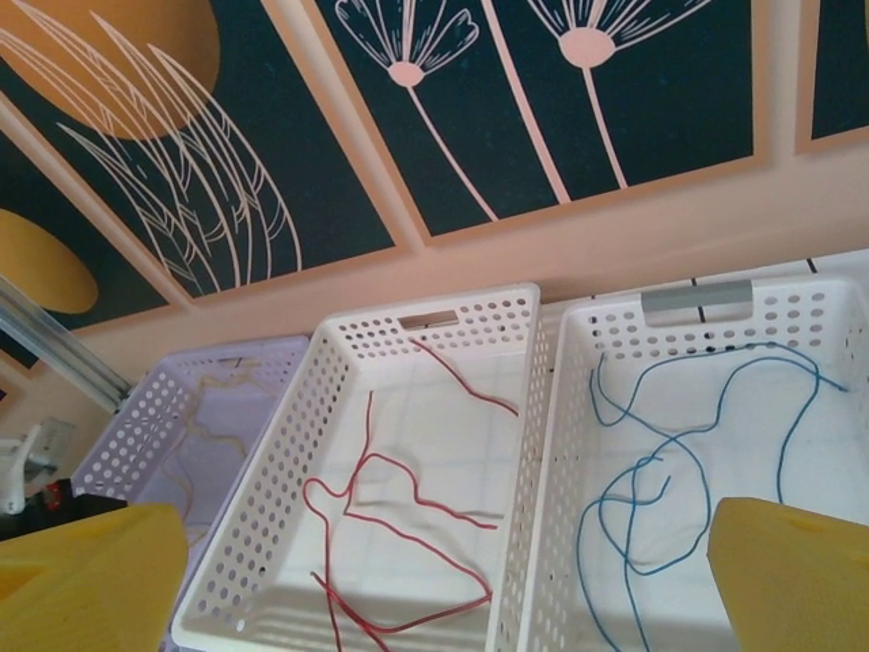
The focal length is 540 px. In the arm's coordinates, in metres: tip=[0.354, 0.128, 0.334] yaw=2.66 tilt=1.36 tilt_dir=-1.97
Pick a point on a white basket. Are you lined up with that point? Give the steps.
White basket: pixel (816, 315)
Spot straight below the gripper: below the picture
Offset right in the picture ~ 0.198 m
Offset up in the picture ~ 0.265 m
Picture right, in the arm's axes = (cos(yaw), sin(yaw)) = (cos(2.66), sin(2.66)) = (-0.886, 0.463)
Picture up, in the arm's axes = (-sin(yaw), cos(yaw)) = (-0.463, -0.886)
Move = offset right * picture right + offset up * picture up = 0.198 * (-0.886, 0.463) + 0.265 * (-0.463, -0.886) = (-0.298, -0.143) m
New position = tip + move = (0.354, 0.128) + (-0.298, -0.143) = (0.056, -0.015) m
Length of the move = sqrt((-0.298)**2 + (-0.143)**2) = 0.331 m
Lined up (within 0.02 m)? 0.331 >= 0.02, so no
